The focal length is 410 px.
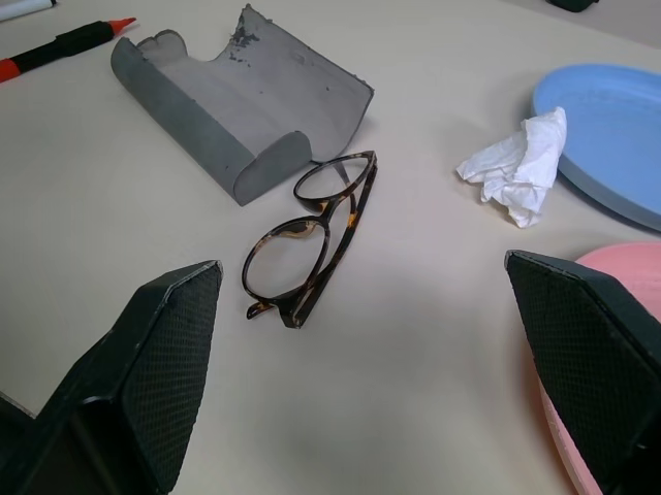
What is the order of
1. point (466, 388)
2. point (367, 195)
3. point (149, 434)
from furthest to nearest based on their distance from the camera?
point (367, 195) > point (466, 388) > point (149, 434)

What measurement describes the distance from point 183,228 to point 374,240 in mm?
110

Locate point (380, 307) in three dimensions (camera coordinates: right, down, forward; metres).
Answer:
(0.028, 0.032, 0.214)

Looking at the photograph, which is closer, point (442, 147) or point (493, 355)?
point (493, 355)

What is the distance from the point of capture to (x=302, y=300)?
20.2cm

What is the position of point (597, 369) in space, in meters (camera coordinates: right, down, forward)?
(0.045, 0.021, 0.068)

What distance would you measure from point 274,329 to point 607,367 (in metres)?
0.153

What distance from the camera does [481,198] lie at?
268 mm

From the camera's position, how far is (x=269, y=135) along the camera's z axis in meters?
0.288

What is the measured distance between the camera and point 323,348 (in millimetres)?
196

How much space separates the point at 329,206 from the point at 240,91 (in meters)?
0.148

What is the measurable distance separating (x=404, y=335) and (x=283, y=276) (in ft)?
0.228

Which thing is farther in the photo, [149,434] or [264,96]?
[264,96]

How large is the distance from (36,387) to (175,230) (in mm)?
97

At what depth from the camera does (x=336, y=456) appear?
16.8cm

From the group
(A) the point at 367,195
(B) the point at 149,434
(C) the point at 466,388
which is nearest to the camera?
(B) the point at 149,434

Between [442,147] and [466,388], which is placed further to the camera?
[442,147]

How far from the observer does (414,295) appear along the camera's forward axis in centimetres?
22.1

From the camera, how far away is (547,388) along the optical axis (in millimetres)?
84

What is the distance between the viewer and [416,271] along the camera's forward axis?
0.758ft

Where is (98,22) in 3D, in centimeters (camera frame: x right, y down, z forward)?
(-19.1, -18.8, 33.7)

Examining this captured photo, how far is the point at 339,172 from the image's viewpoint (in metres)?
0.275

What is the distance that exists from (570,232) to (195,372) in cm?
26.2
